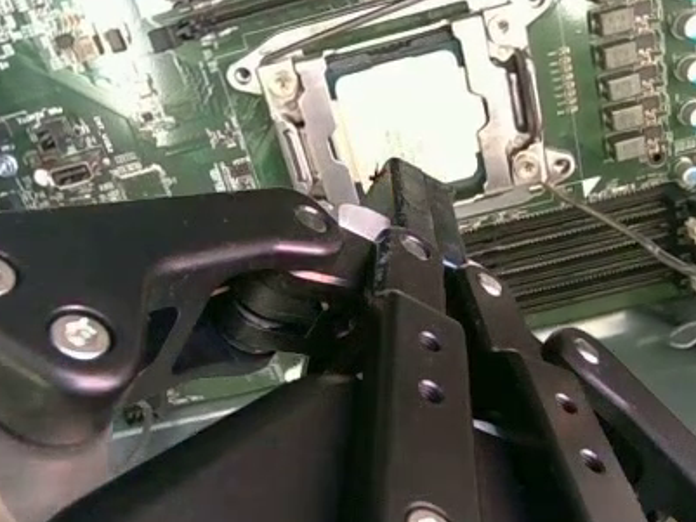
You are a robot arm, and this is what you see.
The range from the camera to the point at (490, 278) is 13.3 centimetres.
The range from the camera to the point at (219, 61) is 21.9 centimetres.
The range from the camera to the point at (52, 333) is 6.8 centimetres.
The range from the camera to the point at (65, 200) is 24.2 centimetres.
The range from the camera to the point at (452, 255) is 13.5 centimetres.
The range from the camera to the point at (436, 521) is 6.5 centimetres.
